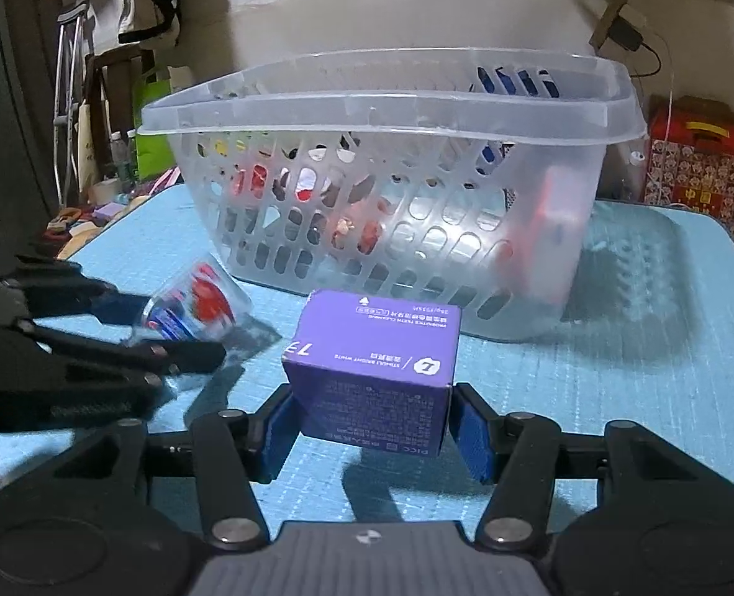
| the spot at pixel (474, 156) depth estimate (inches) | 6.8 |
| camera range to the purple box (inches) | 4.8 |
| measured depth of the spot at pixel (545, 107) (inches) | 5.6 |
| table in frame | 1 |
